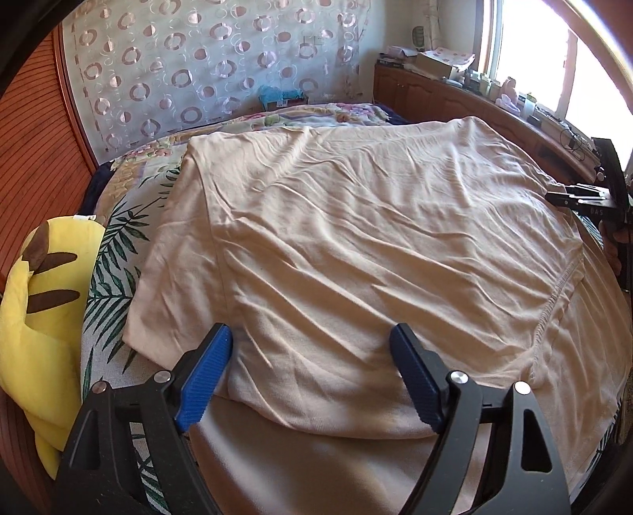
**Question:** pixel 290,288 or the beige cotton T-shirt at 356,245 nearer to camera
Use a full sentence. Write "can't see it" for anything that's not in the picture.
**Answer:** In the depth comparison of pixel 290,288 and the beige cotton T-shirt at 356,245, the closer one is pixel 290,288.

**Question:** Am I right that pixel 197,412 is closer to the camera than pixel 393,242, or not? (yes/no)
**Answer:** yes

